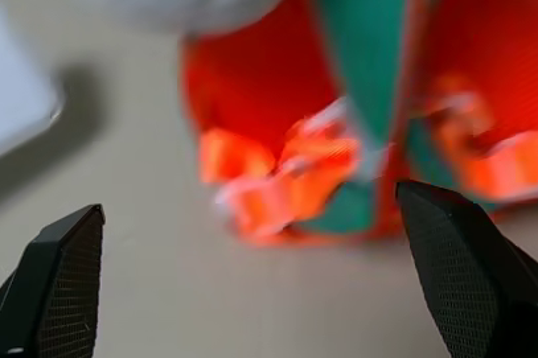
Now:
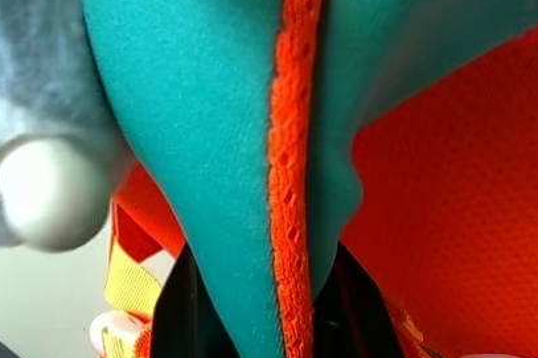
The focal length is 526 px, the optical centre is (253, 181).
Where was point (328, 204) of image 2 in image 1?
moved
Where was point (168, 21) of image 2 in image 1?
out of view
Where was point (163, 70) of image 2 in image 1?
out of view
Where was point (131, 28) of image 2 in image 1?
out of view
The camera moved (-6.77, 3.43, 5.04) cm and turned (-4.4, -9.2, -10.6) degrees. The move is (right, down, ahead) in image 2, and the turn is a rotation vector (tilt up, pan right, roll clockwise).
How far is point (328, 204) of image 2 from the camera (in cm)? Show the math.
In image 1: it moved, so can't triangulate
Estimated depth ≈ 7.7 cm
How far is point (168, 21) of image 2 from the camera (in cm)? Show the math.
In image 1: out of view, so can't triangulate
Estimated depth ≈ 6.4 cm
